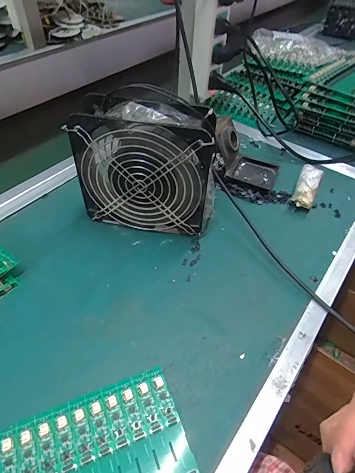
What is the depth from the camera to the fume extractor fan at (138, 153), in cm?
38.0
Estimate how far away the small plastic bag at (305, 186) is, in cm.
47.5
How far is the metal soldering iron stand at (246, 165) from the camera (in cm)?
47.9
